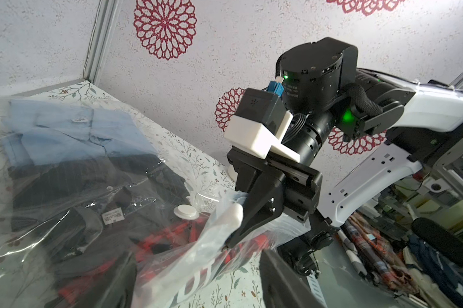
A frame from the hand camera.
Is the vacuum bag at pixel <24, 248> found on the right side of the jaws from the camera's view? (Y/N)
N.
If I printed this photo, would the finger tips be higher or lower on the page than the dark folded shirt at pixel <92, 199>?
Lower.
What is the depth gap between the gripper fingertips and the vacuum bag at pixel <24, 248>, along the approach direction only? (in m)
0.109 m.
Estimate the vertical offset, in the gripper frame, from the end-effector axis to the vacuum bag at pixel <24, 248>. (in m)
Down 0.134 m.
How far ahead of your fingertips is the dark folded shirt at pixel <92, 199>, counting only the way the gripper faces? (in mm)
211 mm.
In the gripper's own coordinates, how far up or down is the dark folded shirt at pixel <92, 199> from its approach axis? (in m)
Down 0.144 m.
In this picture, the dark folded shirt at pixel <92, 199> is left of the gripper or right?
Left.
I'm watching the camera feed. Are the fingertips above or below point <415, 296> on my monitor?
Above.
